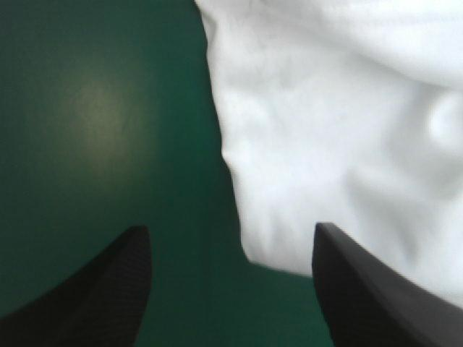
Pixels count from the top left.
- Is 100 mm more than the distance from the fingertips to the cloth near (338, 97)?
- yes
